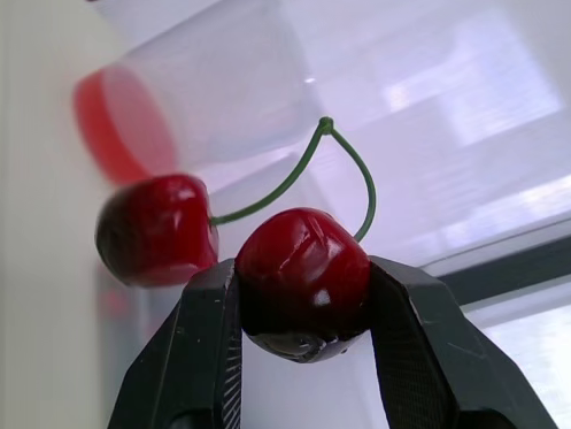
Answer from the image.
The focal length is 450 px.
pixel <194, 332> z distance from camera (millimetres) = 67
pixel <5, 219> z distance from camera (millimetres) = 352
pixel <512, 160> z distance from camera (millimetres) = 655
